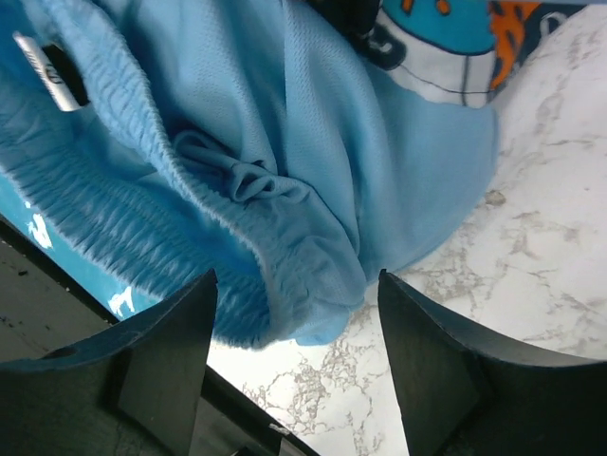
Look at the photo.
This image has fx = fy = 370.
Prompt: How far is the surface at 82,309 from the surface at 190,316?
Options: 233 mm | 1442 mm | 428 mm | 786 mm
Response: 233 mm

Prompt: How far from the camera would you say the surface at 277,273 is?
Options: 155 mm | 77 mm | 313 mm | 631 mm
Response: 155 mm

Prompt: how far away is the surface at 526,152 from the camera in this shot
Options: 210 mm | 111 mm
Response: 210 mm

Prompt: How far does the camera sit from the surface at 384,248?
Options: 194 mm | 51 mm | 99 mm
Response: 194 mm

